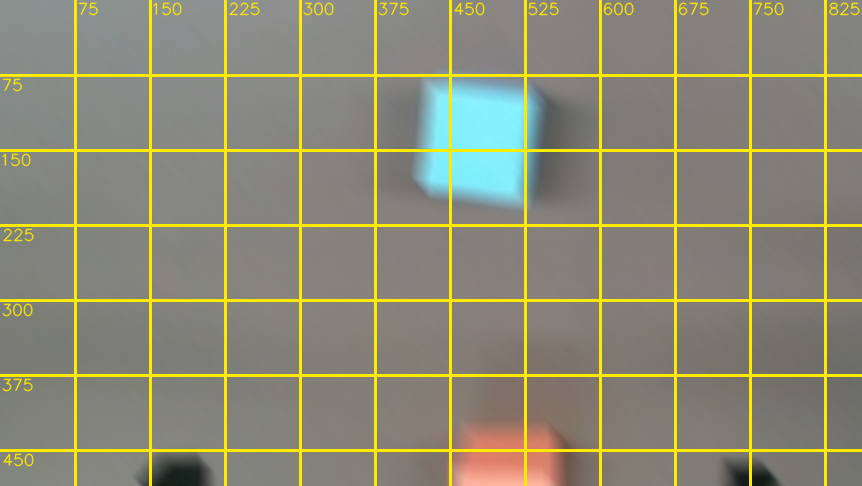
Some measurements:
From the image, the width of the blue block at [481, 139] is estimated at 2.4 inches.
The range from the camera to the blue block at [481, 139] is 19.0 inches.
